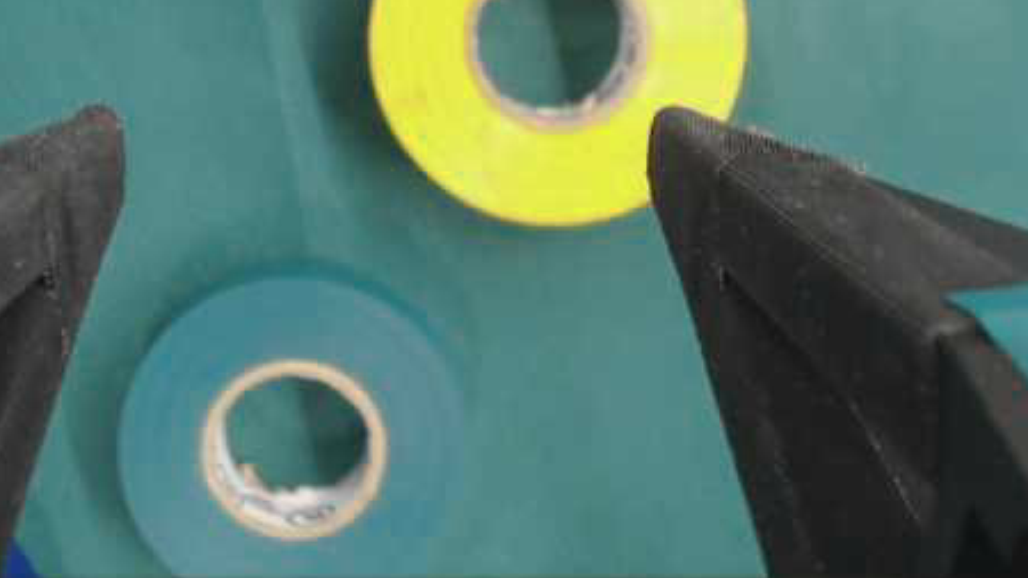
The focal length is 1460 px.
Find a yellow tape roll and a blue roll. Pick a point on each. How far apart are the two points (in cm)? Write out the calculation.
Yellow tape roll: pixel (551, 167), depth ≈ 29.1 cm
Blue roll: pixel (302, 320), depth ≈ 29.5 cm
Difference in the image plane ≈ 5.9 cm
Depth difference = 29.5 − 29.1 = 0.4 cm
Distance = √(difference in the image plane² + depth difference²) = √(5.9² + 0.4²) = 5.9 cm
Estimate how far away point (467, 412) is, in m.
0.32
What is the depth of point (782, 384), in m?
0.14
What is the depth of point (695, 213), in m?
0.15
